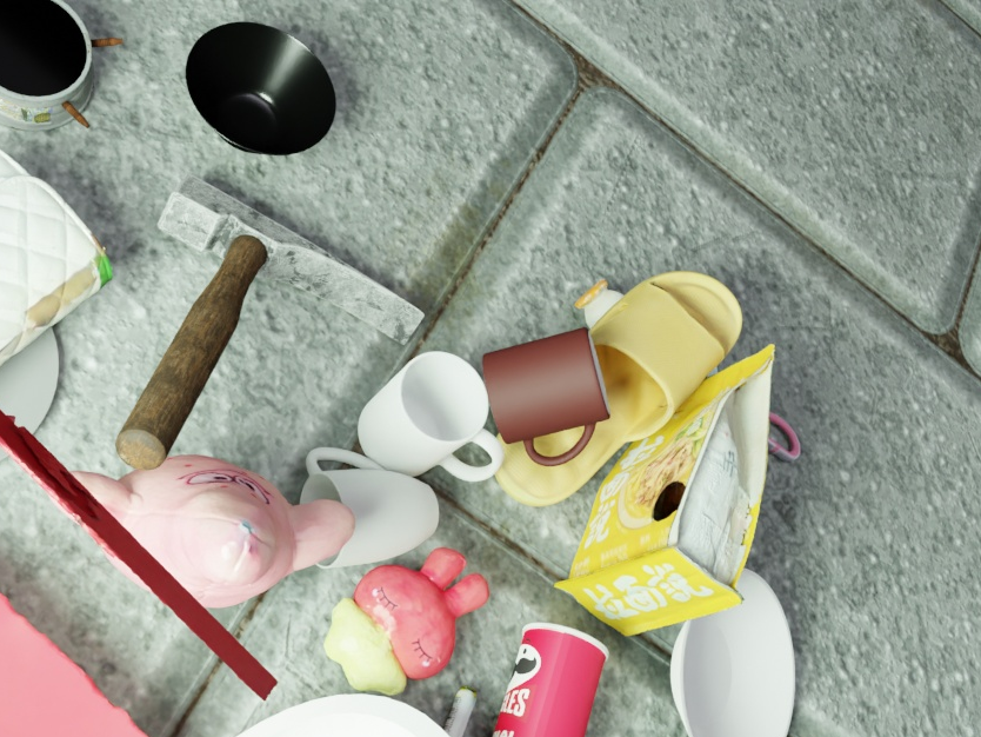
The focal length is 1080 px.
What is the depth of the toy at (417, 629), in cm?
80.9
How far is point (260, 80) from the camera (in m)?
0.867
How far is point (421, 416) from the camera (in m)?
0.808
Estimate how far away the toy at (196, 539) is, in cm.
67.1
